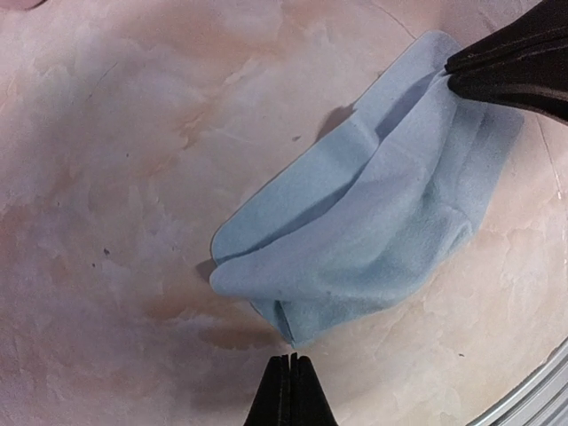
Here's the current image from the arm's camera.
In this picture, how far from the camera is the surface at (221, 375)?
Roughly 0.103 m from the viewpoint.
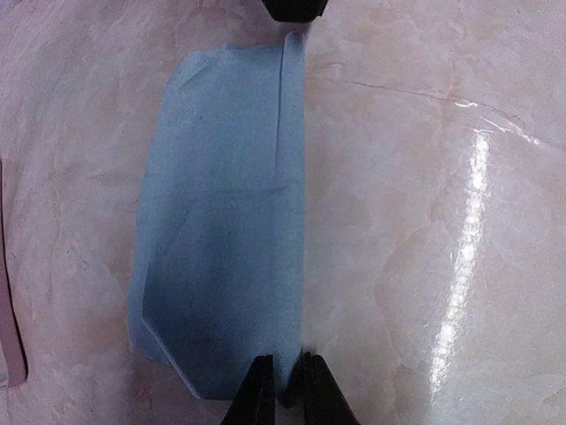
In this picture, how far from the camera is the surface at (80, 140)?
Roughly 0.138 m from the viewpoint.
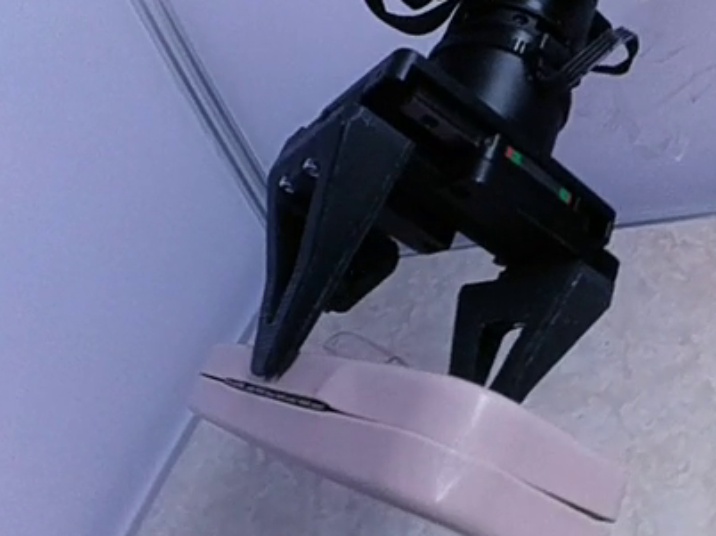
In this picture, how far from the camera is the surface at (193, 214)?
Roughly 0.775 m from the viewpoint.
